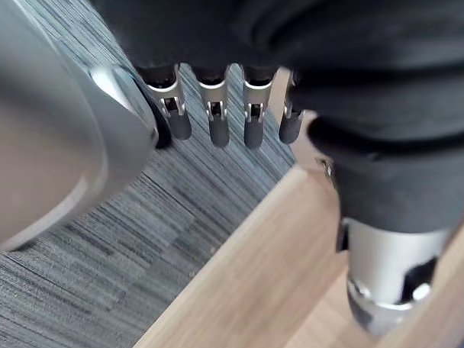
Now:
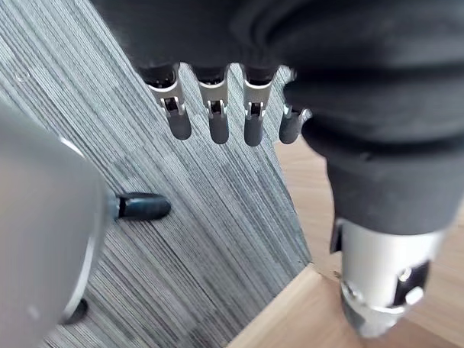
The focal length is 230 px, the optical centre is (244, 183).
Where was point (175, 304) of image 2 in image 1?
[147, 216]
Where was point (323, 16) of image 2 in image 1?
on the gripper
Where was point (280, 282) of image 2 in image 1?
[263, 187]
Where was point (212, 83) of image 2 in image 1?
on the gripper
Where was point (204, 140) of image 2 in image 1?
hidden
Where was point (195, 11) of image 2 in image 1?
on the gripper
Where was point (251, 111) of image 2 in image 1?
on the gripper
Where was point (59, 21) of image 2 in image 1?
out of view
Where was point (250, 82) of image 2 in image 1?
on the gripper
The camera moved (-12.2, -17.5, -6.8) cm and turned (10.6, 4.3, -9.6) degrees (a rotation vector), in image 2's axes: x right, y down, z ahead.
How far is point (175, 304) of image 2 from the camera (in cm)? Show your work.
In image 1: (147, 216)
Lens distortion: small
With the camera's turn undone = (147, 216) rotated by (-10.6, -4.3, 9.6) degrees = (113, 243)
Disparity in x = 113 - 175 = -62 px
Pixels from centre = 113 - 244 = -131 px
Depth = (focal length * move right - pixels from centre * move ahead) / disparity = (230 * (-12.2) - (-131) * (-6.8)) / (-62) = (-2806 - 890.8) / (-62) = -3696.8 / (-62) = 59.6 cm
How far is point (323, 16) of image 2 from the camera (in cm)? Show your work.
In image 1: it moves with the camera, so can't triangulate
Depth ≈ 4.0 cm
